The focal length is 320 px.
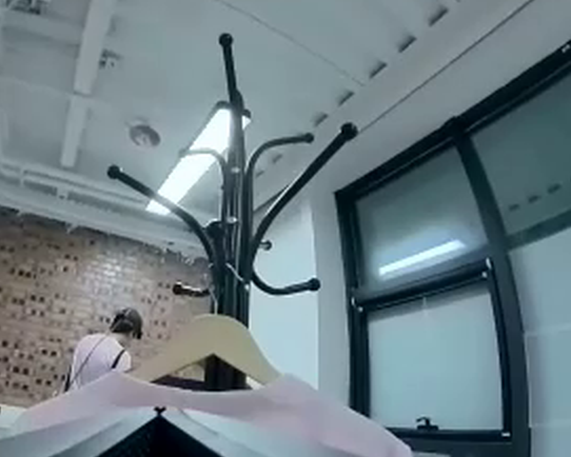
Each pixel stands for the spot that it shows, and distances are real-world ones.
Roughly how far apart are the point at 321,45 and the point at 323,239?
1.204 metres

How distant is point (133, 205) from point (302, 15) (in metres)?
1.900

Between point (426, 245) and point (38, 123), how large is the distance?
277.0 centimetres

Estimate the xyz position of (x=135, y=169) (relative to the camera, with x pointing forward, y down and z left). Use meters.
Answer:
(2.464, -0.531, 1.231)

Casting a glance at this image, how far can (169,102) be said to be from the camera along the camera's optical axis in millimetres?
1942

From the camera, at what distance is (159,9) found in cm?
140.2

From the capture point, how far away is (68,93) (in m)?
1.478

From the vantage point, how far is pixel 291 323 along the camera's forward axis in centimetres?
211.9

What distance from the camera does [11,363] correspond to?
1.621 metres

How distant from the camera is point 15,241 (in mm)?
1962

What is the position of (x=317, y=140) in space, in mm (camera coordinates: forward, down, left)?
(2302, -616, -234)

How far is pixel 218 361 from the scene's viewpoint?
359 millimetres

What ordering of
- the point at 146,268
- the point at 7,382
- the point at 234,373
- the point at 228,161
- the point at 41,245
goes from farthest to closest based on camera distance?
the point at 146,268 > the point at 41,245 > the point at 7,382 > the point at 228,161 > the point at 234,373

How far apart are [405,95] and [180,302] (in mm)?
2405

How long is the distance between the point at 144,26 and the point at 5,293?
7.210 feet

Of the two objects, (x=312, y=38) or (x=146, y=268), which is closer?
(x=312, y=38)

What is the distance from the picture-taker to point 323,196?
8.064 ft

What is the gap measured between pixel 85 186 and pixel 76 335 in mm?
1282

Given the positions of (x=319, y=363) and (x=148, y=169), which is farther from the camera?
(x=148, y=169)

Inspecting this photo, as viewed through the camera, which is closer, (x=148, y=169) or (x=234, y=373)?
(x=234, y=373)

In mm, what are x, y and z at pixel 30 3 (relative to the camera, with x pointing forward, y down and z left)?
(1132, -1277, 1207)

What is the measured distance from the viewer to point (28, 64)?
143.3 centimetres

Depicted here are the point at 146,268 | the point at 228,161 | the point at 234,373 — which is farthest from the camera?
the point at 146,268
